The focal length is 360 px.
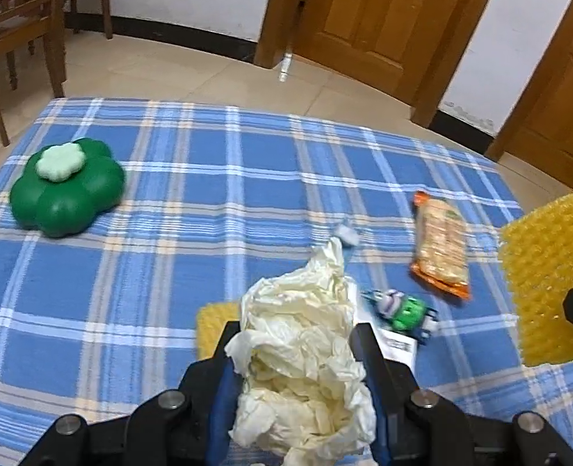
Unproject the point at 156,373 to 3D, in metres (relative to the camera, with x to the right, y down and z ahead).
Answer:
(-0.073, 0.078, 0.179)

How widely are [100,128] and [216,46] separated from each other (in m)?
1.758

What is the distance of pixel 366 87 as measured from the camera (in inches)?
74.94

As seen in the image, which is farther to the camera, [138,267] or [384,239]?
[384,239]

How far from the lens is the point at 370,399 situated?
8.0 centimetres

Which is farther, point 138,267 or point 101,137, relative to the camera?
point 101,137

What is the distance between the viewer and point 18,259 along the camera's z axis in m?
0.200

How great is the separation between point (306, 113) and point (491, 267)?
1372 millimetres

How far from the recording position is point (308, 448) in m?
0.087

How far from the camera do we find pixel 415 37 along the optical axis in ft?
5.325

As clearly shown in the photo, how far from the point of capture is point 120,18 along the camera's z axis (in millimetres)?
1761

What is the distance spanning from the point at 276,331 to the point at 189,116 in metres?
0.304

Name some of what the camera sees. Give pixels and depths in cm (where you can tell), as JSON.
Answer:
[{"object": "crumpled cream tissue", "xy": [305, 374], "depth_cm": 9.4}, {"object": "green flower-shaped box", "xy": [66, 188], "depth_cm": 21.7}, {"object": "small white scrap", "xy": [348, 235]}, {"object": "orange snack packet", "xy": [441, 243], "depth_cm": 26.8}, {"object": "blue plaid table", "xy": [75, 322], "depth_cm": 18.5}]

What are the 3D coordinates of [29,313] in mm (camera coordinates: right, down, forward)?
(-163, 49, 179)

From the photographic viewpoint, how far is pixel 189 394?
0.265ft

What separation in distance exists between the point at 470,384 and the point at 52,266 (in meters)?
0.298

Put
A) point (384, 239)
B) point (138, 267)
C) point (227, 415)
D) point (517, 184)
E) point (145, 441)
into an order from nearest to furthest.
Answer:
point (145, 441)
point (227, 415)
point (138, 267)
point (384, 239)
point (517, 184)

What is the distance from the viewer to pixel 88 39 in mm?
1763
